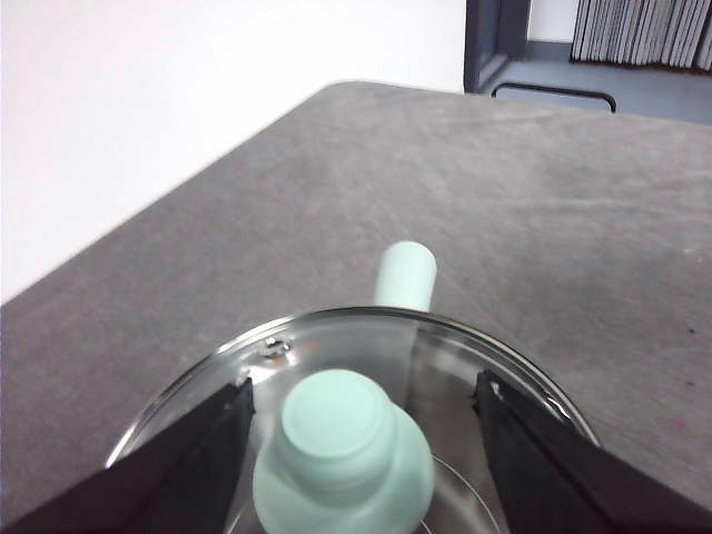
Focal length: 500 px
Pixel (326, 328) is at a depth of 21 cm.
The straight-line distance between pixel (206, 183) and pixel (561, 132) is 44 cm.
Compared with pixel (589, 206), pixel (561, 132) is farther from the lens by 13 cm.
Relative to the camera, pixel (206, 183) sits at a depth of 60 cm.
Taking pixel (237, 387) as the reference, pixel (487, 115) is farther away by 58 cm.
